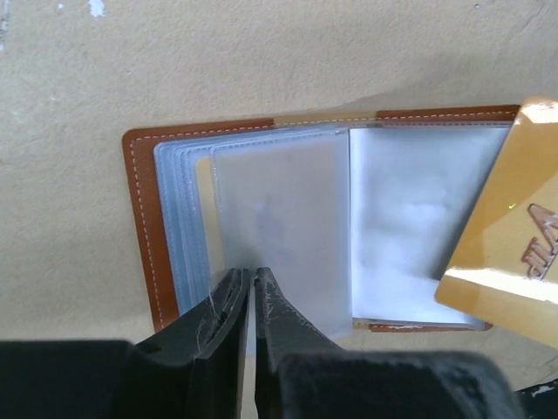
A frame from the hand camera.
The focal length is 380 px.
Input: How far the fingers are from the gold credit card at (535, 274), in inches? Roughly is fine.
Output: About 4 inches.
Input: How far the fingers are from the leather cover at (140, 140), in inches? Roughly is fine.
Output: About 3 inches.
